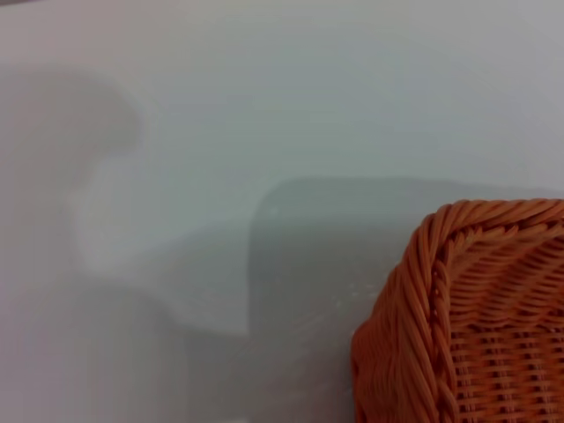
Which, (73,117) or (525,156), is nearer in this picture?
(73,117)

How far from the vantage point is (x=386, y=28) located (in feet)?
1.080

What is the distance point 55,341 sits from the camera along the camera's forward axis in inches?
9.01

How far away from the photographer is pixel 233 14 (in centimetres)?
29.4

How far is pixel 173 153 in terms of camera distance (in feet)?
0.857

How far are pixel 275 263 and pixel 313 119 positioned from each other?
0.084 m

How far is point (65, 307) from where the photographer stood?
23.2 centimetres

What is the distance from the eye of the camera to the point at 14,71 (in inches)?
9.85

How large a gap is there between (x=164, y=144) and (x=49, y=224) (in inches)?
2.50

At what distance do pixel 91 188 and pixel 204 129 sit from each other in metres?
0.063

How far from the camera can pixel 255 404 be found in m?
0.244

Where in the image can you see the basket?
(467, 317)

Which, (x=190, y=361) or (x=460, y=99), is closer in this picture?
(x=190, y=361)

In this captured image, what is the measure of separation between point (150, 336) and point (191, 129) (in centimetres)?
10.2

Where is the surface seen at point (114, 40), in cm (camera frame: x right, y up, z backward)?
(-8.0, 8.6, -26.6)

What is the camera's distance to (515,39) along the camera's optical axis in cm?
36.7

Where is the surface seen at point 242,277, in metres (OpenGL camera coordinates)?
(-0.016, -0.030, -0.257)

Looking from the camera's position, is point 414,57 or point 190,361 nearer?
point 190,361
